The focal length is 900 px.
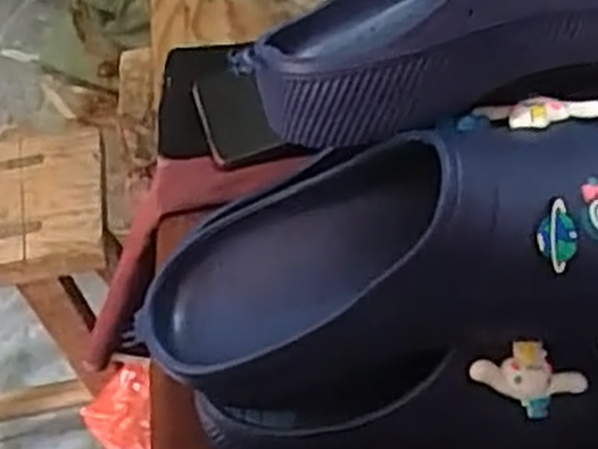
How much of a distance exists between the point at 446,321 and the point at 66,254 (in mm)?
488

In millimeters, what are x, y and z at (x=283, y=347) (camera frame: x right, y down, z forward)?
(-7, 55, 410)

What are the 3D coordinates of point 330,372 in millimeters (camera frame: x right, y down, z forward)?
(15, 70, 435)

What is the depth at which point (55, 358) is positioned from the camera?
142.5cm

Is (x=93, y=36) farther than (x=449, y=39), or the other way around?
(x=93, y=36)

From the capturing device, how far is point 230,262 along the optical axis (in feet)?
1.517

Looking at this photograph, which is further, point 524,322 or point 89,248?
point 89,248

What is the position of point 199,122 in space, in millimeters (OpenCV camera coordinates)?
(-73, -75, 653)

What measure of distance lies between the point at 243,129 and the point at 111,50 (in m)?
1.173

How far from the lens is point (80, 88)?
5.936 ft

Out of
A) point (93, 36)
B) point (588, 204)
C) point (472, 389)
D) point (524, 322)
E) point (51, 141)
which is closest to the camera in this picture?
point (588, 204)

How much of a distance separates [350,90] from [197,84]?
285mm

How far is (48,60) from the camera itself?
191.0 cm

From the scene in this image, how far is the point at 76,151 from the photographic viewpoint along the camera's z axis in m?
0.877

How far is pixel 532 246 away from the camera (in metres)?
0.355

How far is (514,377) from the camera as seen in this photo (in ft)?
1.448

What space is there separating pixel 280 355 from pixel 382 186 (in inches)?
3.95

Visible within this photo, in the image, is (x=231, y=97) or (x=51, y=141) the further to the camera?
(x=51, y=141)

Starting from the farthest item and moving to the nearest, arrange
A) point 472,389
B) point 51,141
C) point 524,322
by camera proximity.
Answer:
point 51,141, point 472,389, point 524,322

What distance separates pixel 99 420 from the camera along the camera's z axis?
89.8cm

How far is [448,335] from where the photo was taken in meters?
0.411

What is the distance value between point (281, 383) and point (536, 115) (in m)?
0.174

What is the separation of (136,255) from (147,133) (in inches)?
6.20
